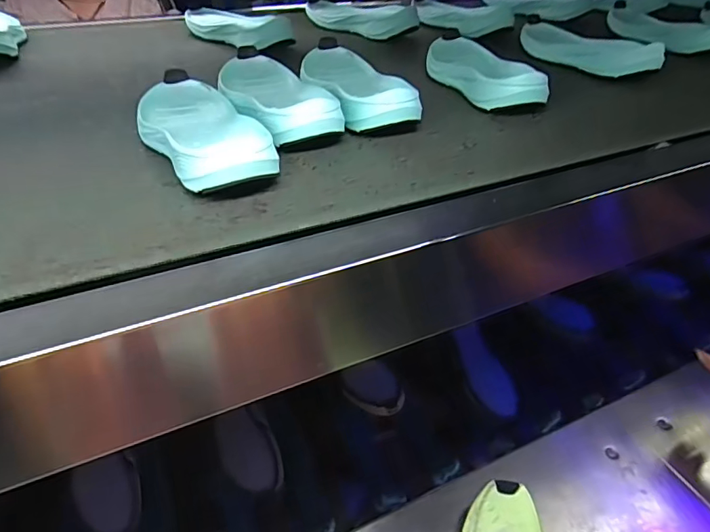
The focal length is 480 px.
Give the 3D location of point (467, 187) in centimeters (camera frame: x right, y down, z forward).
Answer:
(9.1, -6.3, 38.8)

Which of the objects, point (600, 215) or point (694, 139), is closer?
point (694, 139)

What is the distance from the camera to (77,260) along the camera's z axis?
300 mm

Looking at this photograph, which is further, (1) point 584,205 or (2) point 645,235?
(2) point 645,235

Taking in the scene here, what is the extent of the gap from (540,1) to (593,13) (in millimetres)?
103

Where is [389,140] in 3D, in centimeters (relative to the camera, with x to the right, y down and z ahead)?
(3.4, -12.2, 46.6)

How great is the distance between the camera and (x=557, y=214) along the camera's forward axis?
788mm

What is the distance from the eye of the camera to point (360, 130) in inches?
18.10

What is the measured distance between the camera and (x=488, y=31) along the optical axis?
2.525 ft

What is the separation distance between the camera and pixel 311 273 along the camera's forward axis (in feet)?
0.956

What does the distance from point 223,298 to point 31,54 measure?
62.4cm

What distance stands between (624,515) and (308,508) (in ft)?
1.349

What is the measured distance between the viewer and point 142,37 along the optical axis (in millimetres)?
743

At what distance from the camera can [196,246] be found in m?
0.318

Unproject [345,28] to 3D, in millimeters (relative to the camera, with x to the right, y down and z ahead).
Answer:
(-17, -406, 817)

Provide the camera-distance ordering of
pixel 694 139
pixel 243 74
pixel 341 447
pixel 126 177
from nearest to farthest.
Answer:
pixel 126 177 → pixel 694 139 → pixel 243 74 → pixel 341 447

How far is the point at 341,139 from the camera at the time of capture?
0.466 m

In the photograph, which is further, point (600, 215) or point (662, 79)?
point (600, 215)

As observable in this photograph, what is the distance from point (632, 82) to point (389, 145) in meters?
0.386

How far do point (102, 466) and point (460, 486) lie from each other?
0.451 m

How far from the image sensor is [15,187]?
0.377 m

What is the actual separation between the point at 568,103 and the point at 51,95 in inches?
23.22

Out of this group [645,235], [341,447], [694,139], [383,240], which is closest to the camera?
[383,240]
